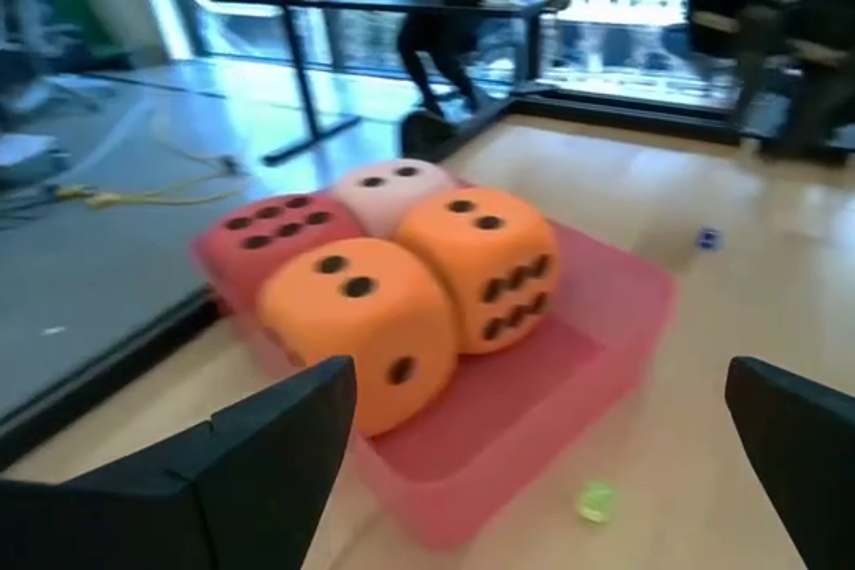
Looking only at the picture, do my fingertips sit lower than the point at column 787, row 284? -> yes
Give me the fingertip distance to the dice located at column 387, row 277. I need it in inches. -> 6.4 in
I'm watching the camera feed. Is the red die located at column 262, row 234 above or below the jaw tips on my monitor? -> above
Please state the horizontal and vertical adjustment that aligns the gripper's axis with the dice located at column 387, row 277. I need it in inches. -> left 2.4 in, down 1.1 in
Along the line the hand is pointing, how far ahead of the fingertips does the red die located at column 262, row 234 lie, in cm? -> 19.5 cm
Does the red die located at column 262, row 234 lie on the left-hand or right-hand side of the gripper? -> left
